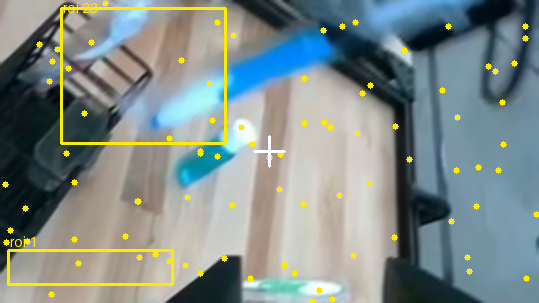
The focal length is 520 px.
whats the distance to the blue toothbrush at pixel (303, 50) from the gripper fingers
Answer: about 9.7 centimetres
